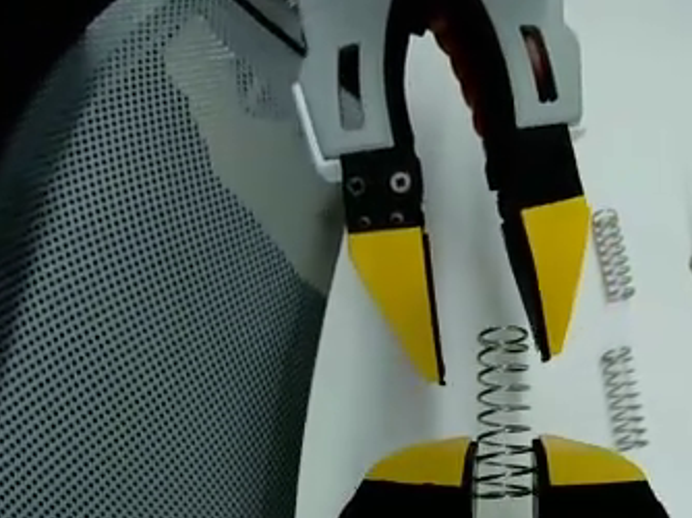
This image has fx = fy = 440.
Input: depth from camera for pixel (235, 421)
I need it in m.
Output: 0.224 m
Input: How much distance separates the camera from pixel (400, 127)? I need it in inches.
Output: 4.9 in
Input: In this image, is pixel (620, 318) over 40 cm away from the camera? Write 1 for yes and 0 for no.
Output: 0
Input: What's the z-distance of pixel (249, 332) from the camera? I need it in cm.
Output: 24.2 cm
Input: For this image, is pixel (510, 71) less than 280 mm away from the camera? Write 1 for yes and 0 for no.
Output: 1
